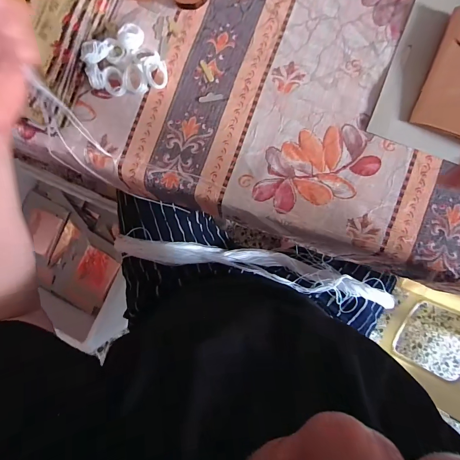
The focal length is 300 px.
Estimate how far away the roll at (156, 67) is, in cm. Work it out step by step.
Edges: (154, 52), (162, 89)
Real size: about 4.3 cm
Size in pixels = sqrt((162 - 154)^2 + (89 - 52)^2) = 38 px
Distance = focal length * real size / size in pixels = 300 * 4.3 / 38 = 33.9 cm
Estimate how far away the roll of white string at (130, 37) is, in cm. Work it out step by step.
Edges: (130, 23), (130, 51)
Real size: about 3.2 cm
Size in pixels = 51 - 23 = 28 px
Distance = focal length * real size / size in pixels = 300 * 3.2 / 28 = 34.3 cm
